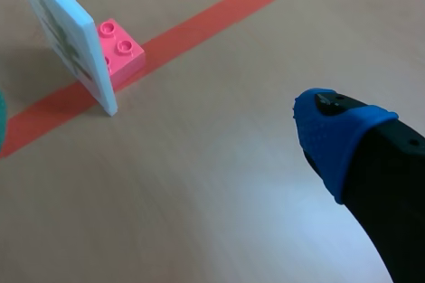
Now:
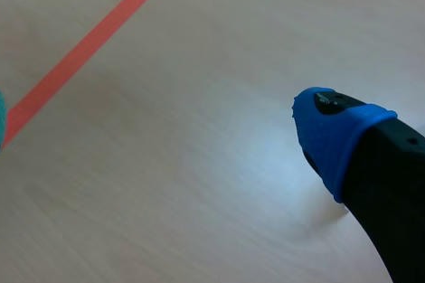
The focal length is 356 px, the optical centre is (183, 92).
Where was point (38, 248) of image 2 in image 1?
out of view
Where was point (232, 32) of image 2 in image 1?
hidden
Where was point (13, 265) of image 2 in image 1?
out of view
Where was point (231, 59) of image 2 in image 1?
hidden
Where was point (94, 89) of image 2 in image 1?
[90, 152]
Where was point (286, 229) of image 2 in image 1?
out of view
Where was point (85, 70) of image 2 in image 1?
[87, 117]
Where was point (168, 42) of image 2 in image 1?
[224, 111]
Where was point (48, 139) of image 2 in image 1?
out of view
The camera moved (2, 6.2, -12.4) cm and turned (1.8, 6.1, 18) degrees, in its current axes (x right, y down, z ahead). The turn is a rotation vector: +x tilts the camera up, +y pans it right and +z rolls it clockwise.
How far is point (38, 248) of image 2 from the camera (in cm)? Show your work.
In image 1: out of view, so can't triangulate
Depth ≈ 26.4 cm
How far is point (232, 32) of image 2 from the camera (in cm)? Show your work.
In image 1: hidden, so can't triangulate
Depth ≈ 35.7 cm
